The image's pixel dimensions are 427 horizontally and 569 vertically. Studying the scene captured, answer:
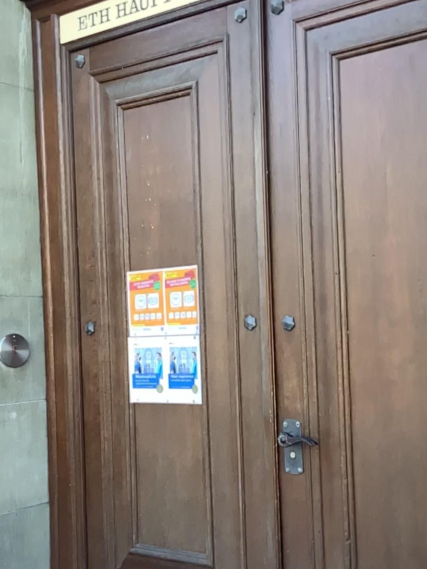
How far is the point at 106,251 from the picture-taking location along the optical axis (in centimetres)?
393

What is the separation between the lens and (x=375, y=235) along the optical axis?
3.07 m

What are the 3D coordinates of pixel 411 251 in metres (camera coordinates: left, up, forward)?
(-0.72, 0.12, 2.98)

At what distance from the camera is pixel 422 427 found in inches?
116

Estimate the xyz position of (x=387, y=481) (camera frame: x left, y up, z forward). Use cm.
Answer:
(-65, -73, 301)

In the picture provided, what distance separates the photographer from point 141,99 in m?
3.82

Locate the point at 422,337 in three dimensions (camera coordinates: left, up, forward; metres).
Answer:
(-0.76, -0.19, 2.94)

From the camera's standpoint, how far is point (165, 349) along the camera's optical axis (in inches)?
146

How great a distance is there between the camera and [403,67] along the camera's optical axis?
9.91 ft

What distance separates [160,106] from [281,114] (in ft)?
2.16

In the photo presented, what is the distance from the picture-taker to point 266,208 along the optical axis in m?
3.37

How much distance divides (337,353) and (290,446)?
1.42 feet

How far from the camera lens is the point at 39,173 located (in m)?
4.16

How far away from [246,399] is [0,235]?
4.75 ft

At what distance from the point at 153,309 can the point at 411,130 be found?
1405mm

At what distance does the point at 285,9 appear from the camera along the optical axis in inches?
131

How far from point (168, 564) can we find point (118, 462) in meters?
0.53
